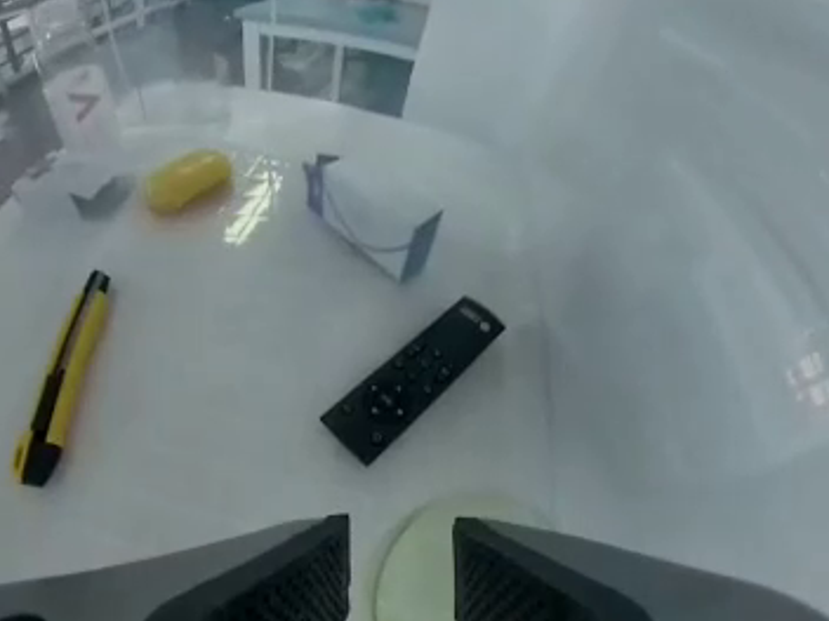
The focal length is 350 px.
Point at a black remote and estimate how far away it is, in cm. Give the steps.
Location: (413, 379)
Opposite edges: (394, 354), (437, 398)
Apparent size = sqrt((437 - 394)^2 + (398 - 354)^2) = 62 px
True size: about 4.5 cm
Depth = focal length * true size / apparent size = 350 * 4.5 / 62 = 25.4 cm
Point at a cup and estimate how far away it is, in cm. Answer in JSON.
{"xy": [413, 617], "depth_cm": 19.8}
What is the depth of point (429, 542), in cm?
22.1
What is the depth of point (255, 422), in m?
0.233
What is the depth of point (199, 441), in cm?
21.9
